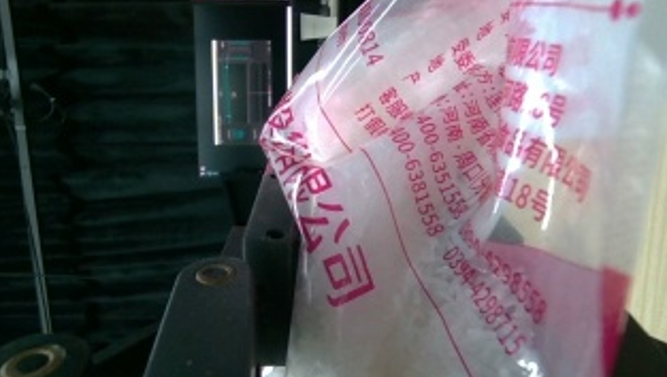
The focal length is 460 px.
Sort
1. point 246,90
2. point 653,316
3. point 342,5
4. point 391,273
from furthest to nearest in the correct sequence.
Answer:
point 246,90 > point 342,5 > point 653,316 > point 391,273

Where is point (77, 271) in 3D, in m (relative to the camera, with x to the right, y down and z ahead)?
(-1.001, 0.326, 1.795)

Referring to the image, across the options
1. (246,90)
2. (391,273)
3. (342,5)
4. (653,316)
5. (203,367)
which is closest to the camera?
(203,367)

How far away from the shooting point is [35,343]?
6.2 centimetres

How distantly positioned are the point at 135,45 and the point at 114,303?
3.285 feet

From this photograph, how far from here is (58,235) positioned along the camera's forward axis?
1.756m

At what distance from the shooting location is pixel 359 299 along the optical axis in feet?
0.262

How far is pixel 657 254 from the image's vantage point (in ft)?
0.875

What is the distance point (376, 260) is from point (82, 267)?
6.556 feet

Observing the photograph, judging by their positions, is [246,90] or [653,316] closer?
[653,316]

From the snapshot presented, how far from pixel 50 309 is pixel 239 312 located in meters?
2.126

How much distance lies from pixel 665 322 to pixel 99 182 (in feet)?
5.963

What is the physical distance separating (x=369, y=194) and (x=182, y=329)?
39 millimetres

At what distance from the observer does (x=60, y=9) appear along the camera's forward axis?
1600 mm

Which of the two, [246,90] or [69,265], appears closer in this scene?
[246,90]

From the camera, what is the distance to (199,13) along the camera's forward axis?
146.5 cm

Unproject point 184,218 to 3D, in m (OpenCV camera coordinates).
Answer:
(-0.576, 0.116, 1.786)

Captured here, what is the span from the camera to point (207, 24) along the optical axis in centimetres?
147.1

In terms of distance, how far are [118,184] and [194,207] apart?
0.963 feet

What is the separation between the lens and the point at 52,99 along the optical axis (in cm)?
165.5

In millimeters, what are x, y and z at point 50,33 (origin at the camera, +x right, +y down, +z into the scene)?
(-981, -538, 1612)

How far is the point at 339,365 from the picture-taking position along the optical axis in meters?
0.079

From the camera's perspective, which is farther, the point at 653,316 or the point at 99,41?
the point at 99,41
